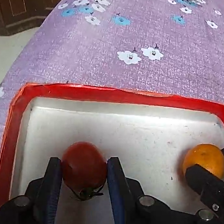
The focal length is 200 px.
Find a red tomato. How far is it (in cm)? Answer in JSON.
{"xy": [84, 167], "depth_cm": 11.7}
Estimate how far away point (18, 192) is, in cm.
13.0
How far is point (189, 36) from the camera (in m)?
0.251
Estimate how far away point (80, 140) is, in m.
0.156
